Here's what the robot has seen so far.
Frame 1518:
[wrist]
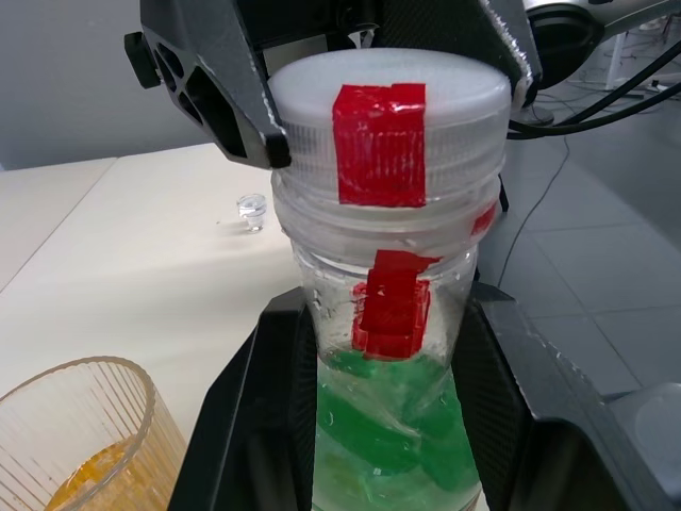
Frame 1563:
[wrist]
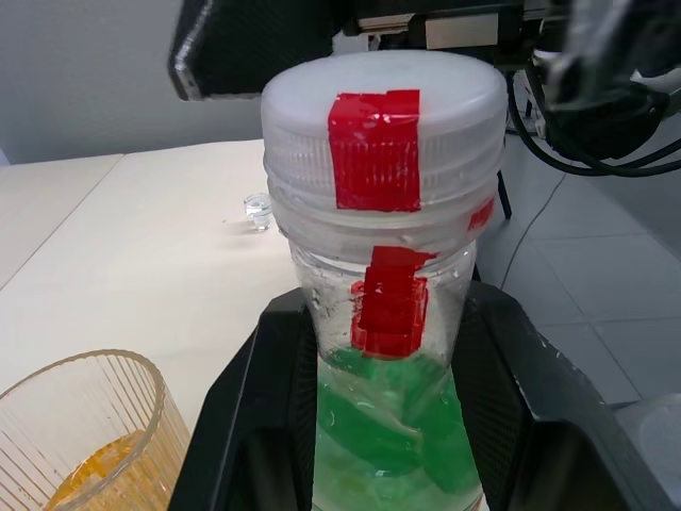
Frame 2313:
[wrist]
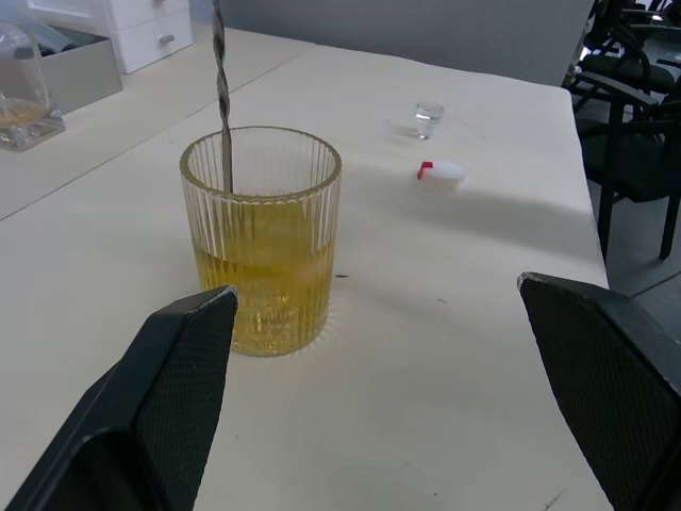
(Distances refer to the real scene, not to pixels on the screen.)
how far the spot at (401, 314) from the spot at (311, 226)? 96 millimetres
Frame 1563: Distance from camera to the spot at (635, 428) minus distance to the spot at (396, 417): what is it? 245 millimetres
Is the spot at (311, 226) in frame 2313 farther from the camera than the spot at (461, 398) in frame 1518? Yep
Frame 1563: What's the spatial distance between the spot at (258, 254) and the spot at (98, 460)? 225 millimetres
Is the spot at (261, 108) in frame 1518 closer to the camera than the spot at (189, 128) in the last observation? Yep
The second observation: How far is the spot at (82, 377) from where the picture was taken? 169 millimetres
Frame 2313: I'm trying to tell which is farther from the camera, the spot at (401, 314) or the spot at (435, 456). The spot at (401, 314)
